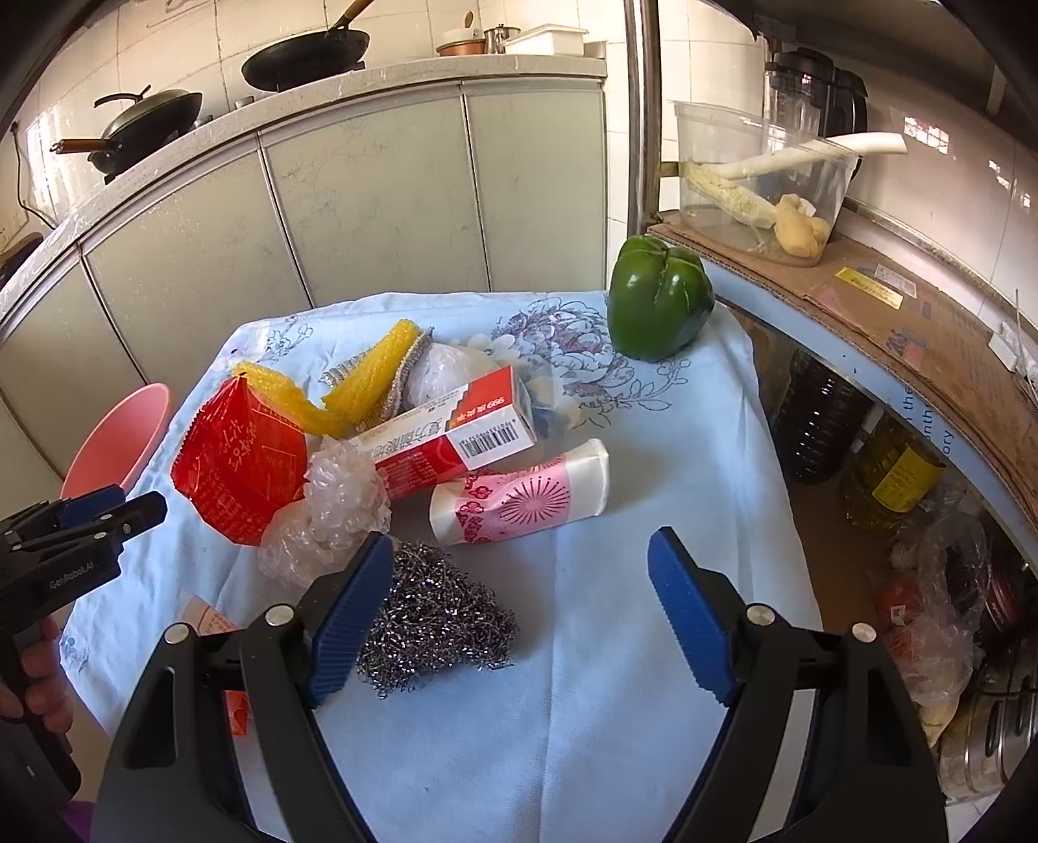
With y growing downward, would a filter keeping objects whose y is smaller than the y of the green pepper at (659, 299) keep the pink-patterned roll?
No.

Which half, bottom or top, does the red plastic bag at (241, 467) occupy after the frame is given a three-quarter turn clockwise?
Bottom.

